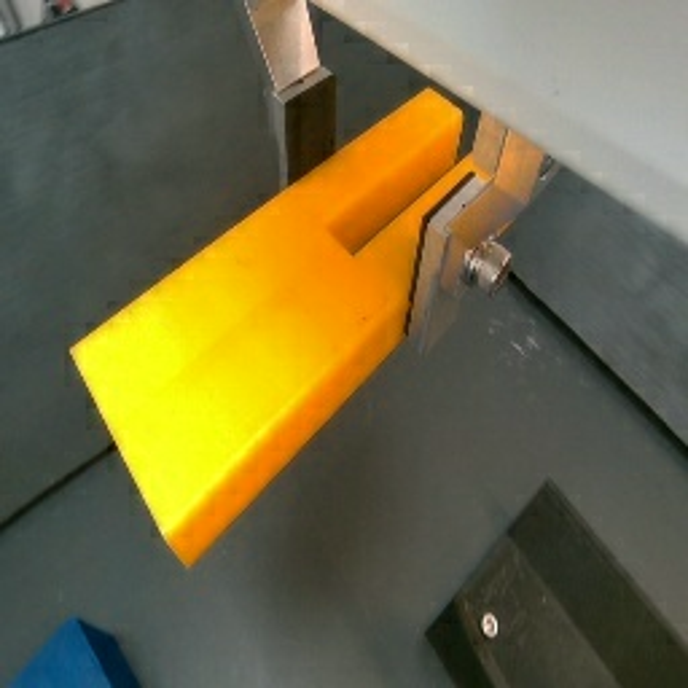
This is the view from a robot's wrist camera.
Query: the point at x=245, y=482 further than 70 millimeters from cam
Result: yes
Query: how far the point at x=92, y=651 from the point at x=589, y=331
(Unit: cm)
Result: They're about 39.2 centimeters apart.
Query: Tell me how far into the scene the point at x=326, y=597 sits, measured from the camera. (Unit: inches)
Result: Depth: 10.8 inches.
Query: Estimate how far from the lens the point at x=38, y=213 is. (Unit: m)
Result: 0.279 meters or so.
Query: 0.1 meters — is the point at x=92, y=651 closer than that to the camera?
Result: no
